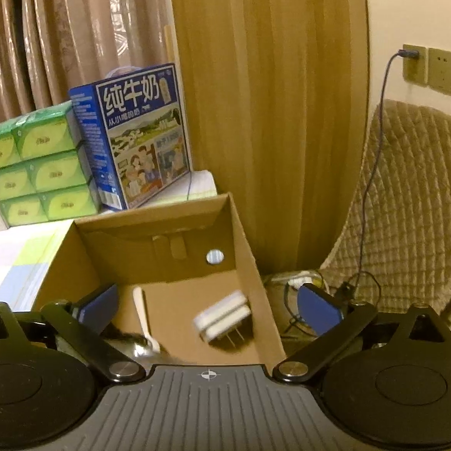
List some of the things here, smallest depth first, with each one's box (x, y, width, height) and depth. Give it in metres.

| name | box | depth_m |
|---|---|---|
| brown cardboard box | [34, 195, 251, 175] | 0.394 |
| white plastic spoon | [132, 287, 29, 66] | 0.395 |
| beige wall socket | [402, 44, 26, 42] | 0.452 |
| green tissue box | [14, 101, 67, 59] | 0.480 |
| blue milk carton box | [69, 64, 120, 146] | 0.534 |
| green tissue box | [26, 146, 65, 47] | 0.534 |
| green tissue box | [40, 180, 60, 41] | 0.579 |

